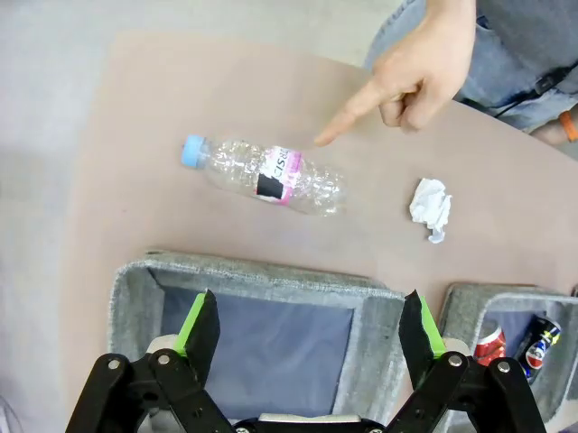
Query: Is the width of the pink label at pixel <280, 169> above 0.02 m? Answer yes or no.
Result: yes
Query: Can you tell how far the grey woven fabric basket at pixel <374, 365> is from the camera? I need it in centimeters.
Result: The camera is 33.5 cm from the grey woven fabric basket at pixel <374, 365>.
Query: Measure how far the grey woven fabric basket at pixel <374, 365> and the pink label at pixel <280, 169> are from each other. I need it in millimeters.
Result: It's about 236 mm.
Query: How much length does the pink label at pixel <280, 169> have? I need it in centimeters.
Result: About 5.6 cm, I think.
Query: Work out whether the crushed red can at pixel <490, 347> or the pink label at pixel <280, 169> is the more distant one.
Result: I'd go with the crushed red can.
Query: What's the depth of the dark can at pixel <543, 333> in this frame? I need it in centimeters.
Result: Estimated at 40.6 cm.
